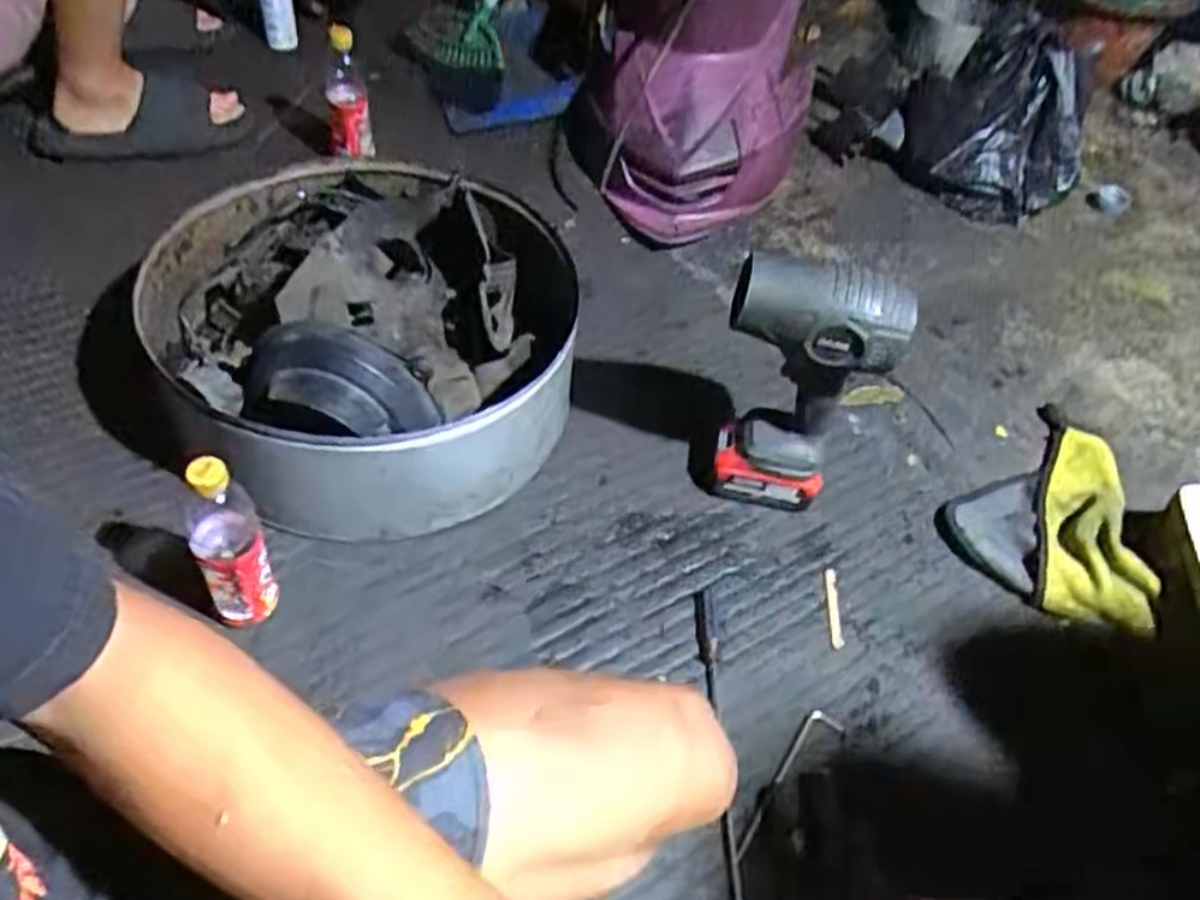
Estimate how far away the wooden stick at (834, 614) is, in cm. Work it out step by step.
Edges: (828, 567), (838, 649)
Physical size across the view ≈ 8.3 cm
Size in pixels = √((838 − 828)² + (649 − 567)²) = 83 px
Focal length ≈ 900 px
Distance from the camera = focal length × physical size ÷ size in pixels = 900 × 8.3 ÷ 83 = 90.0 cm
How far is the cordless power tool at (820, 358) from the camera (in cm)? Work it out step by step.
Edges: (833, 262), (789, 511)
Physical size across the view ≈ 24.5 cm
Size in pixels = √((833 − 789)² + (511 − 262)²) = 253 px
Distance from the camera = focal length × physical size ÷ size in pixels = 900 × 24.5 ÷ 253 = 87.2 cm
